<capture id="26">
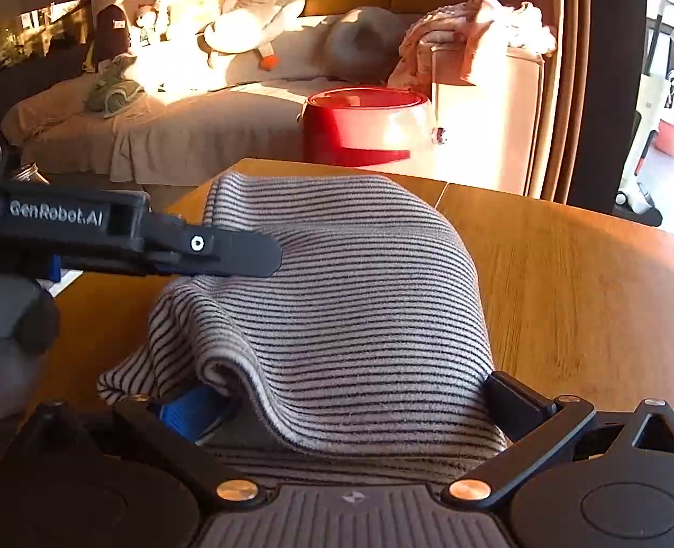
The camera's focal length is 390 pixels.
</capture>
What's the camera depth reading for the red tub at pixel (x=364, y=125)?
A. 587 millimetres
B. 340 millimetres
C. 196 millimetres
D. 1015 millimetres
A
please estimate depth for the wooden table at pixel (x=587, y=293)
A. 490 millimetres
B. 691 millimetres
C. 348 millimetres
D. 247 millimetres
D
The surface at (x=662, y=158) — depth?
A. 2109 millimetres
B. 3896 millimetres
A
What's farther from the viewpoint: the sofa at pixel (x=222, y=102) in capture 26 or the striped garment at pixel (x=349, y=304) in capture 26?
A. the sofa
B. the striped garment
A
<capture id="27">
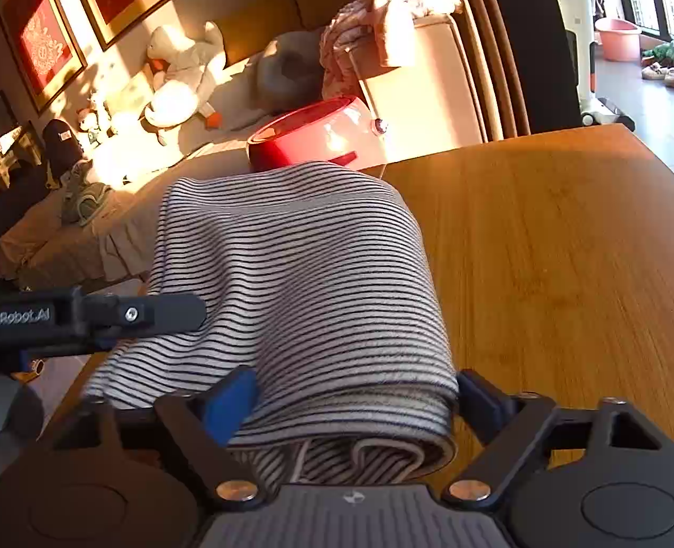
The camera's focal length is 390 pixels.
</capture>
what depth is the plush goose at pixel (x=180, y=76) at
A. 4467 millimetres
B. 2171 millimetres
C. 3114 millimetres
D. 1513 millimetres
D
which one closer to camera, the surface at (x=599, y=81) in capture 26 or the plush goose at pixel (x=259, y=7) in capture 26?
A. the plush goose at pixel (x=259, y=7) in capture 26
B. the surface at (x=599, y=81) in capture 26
B
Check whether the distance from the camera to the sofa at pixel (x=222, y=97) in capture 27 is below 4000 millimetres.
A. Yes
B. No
A
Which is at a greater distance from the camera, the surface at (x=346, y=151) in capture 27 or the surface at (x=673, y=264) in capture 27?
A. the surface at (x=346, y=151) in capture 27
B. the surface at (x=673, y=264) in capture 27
A
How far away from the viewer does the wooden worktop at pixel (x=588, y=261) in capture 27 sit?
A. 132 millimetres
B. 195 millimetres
B
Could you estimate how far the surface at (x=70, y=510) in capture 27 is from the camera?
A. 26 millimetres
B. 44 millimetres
B
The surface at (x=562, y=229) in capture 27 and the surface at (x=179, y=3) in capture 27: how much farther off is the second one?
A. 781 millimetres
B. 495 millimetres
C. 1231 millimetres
C
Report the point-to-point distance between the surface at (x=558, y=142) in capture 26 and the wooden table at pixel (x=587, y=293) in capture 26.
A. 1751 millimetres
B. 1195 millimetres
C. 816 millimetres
C
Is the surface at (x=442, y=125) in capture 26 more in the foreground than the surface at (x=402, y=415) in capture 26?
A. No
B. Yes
A
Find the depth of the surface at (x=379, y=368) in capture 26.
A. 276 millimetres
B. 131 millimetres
B
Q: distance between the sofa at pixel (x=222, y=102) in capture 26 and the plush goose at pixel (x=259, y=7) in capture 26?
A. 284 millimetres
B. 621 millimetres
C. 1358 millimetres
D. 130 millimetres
B
